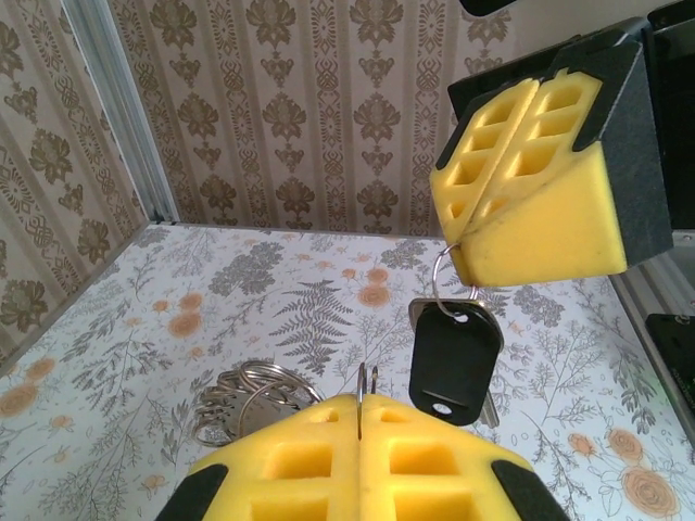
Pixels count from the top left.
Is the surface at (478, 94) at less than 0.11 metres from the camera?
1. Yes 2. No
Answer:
2.
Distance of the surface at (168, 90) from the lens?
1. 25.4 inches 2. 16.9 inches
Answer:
1.
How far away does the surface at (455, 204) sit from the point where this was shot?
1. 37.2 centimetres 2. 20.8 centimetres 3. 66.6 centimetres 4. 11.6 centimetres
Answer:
4.
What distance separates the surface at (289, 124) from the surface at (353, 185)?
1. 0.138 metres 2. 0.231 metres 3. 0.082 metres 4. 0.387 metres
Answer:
1.
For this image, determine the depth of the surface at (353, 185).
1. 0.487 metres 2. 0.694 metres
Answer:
2.
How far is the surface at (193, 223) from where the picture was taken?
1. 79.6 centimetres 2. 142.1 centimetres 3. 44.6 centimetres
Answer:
1.
